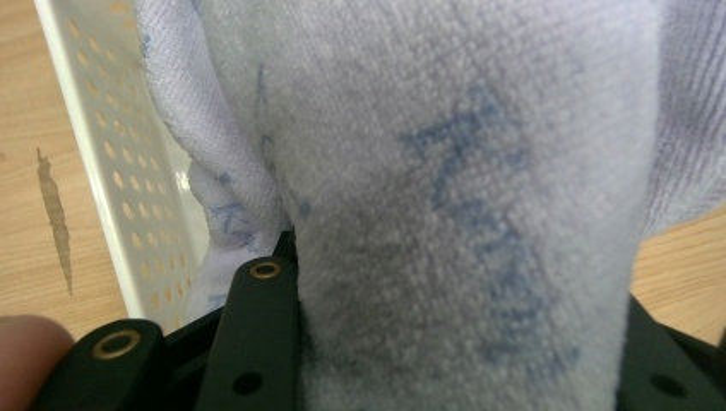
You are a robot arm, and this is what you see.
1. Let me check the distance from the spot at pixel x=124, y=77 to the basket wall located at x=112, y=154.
About 6.0 cm
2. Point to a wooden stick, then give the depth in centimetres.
I can't tell, because I don't see any wooden stick.
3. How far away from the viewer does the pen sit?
This image doesn't seem to have a pen in it.
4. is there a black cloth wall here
No
